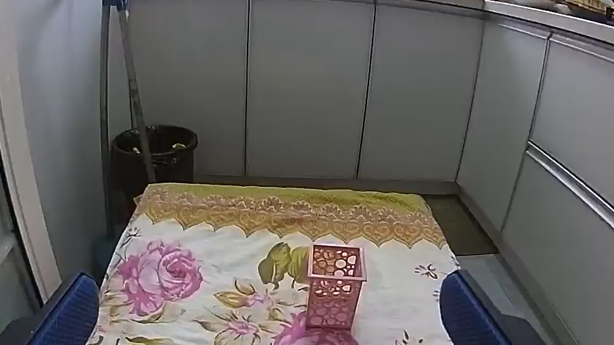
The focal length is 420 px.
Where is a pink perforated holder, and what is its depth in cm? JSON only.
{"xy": [338, 283], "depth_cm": 53.5}
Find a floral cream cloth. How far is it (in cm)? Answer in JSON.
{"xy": [201, 333], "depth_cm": 55.0}
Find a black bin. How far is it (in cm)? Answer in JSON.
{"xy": [174, 148], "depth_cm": 117.2}
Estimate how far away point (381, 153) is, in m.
1.491
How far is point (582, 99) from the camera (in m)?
0.806
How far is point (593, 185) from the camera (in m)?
0.763
